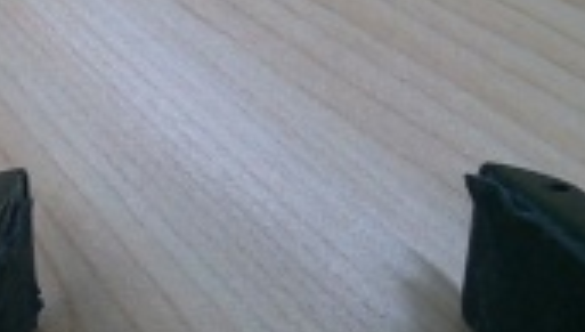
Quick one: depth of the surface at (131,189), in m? 0.116
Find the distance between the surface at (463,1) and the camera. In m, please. 0.144
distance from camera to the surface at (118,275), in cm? 10.8
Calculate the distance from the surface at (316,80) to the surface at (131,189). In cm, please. 3.8
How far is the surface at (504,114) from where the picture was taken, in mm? 132
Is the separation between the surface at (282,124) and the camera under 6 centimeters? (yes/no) no
